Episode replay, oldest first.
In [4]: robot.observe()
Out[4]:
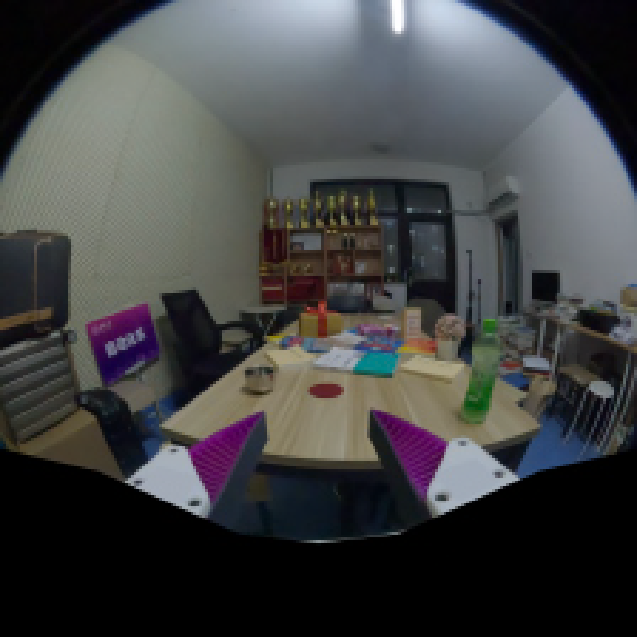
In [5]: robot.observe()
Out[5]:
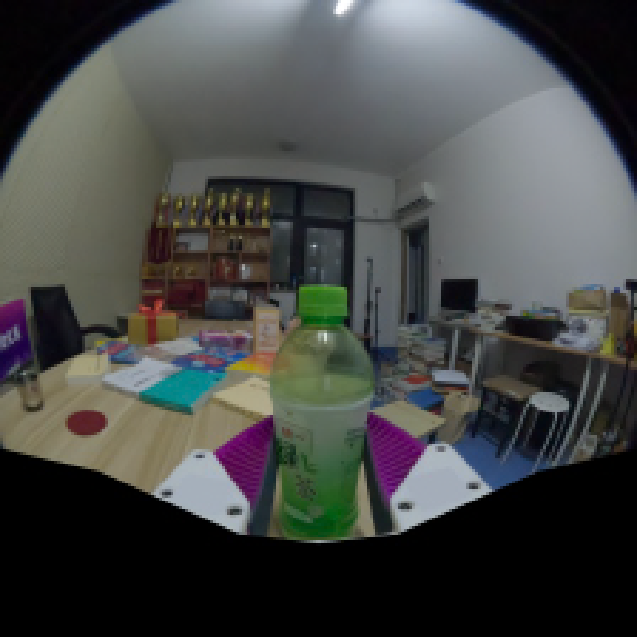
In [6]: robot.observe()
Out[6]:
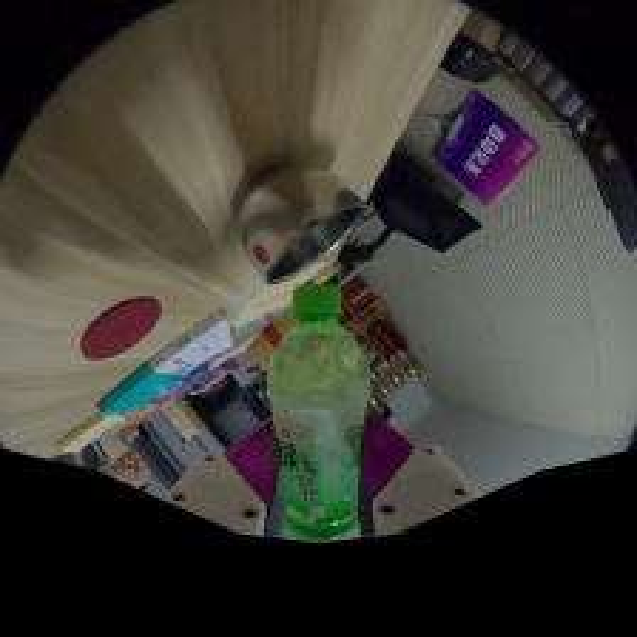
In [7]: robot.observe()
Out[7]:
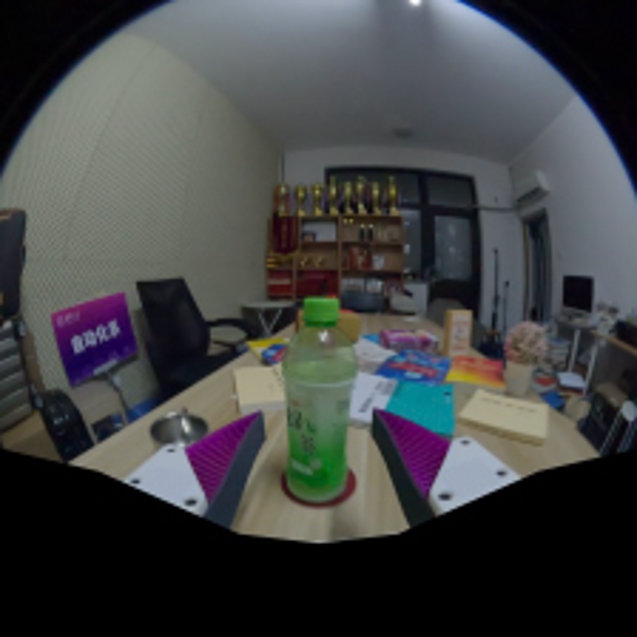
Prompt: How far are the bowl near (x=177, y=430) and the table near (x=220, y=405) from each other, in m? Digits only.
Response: 0.18

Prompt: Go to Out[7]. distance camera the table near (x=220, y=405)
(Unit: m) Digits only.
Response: 0.42

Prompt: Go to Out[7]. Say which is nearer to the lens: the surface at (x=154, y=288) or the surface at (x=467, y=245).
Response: surface at (x=154, y=288)

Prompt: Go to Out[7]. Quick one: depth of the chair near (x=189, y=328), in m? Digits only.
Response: 1.41

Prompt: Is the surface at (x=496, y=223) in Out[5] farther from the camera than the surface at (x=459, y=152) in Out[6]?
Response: yes

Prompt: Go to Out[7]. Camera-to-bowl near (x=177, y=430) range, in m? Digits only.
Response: 0.25

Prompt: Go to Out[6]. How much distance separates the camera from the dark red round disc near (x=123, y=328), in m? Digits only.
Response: 0.17

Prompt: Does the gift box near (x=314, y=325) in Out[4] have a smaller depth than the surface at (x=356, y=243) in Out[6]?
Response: yes

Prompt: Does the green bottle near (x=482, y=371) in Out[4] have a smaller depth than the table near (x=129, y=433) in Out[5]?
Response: no

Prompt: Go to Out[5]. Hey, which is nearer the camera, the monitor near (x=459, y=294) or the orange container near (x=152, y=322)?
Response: orange container

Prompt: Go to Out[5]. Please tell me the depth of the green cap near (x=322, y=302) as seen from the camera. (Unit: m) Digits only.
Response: 0.11

